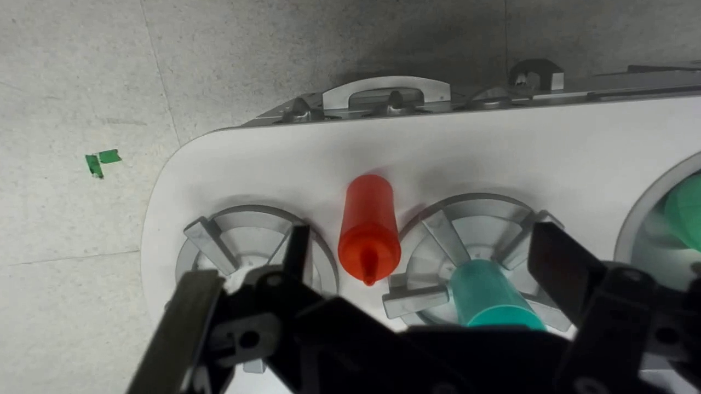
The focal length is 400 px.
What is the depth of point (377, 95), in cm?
37.0
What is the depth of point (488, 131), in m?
0.272
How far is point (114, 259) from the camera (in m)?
0.871
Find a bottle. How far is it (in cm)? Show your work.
Position in the image: (368, 242)
Edges: (341, 230), (397, 230)
Size in the image = 397 - 341 = 56 px
Physical size ≈ 3.0 cm
Distance = focal length * physical size / size in the image = 400 * 3.0 / 56 = 21.4 cm
